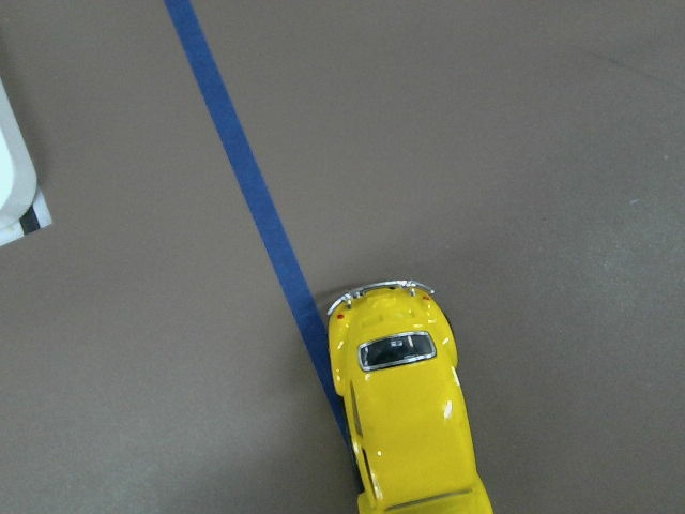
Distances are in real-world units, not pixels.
Give me the direct distance from the point at (240, 170) to the point at (344, 189). Roughly is fine. Use a full sentence. The estimated distance from the point at (344, 189) to the point at (240, 170) is 44 mm.
need distance the point at (86, 210) to the point at (197, 423)
Roughly is fine. Use a full sentence. Taking depth into account, the point at (86, 210) and the point at (197, 423) are 99 mm apart.
Please tell me the depth of the point at (197, 423) as seen from the camera. Roughly is fine. Use a full sentence. The point at (197, 423) is at a depth of 199 mm.
What's the straight distance from the point at (517, 372) over to the point at (108, 166)? Roughly is fine. Use a full sentence. The point at (517, 372) and the point at (108, 166) are 189 mm apart.
How much distance separates the camera from the point at (240, 170)? Roughly is fine. Use a full sentence. The depth of the point at (240, 170) is 206 mm.
Distance of the point at (517, 372) from the lens? Roughly is fine. Use a full sentence. The point at (517, 372) has a depth from the camera of 202 mm.
